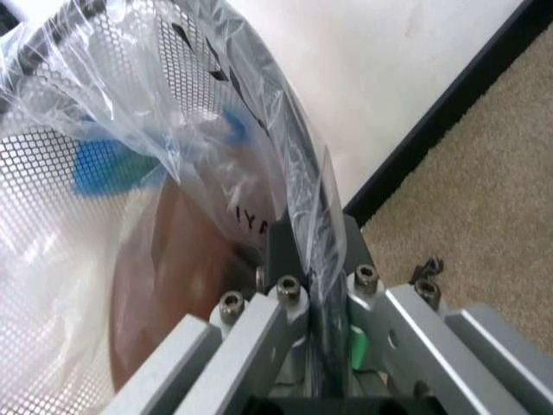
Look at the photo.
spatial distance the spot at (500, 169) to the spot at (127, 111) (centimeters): 44.1
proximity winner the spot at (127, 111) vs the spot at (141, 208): spot at (127, 111)
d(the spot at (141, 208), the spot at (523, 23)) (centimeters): 53.0
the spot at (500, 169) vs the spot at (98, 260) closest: spot at (98, 260)
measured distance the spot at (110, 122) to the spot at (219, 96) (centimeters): 5.9
